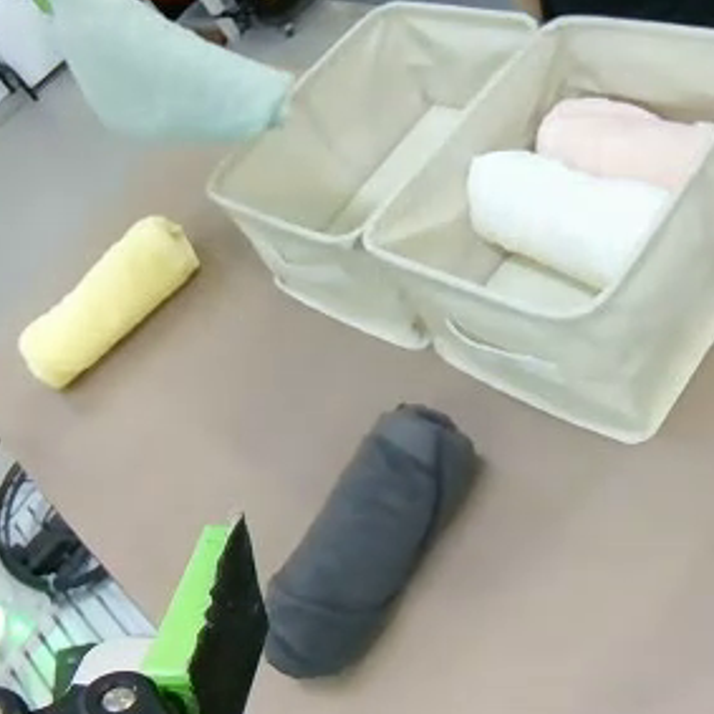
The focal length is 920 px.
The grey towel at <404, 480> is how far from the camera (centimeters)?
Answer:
61.7 cm
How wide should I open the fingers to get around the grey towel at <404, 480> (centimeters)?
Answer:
7.7 cm
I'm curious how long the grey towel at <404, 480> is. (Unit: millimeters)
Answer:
213 mm
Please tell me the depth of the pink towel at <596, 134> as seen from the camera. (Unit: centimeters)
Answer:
74.9 cm
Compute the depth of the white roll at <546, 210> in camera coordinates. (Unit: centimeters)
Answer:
68.1 cm
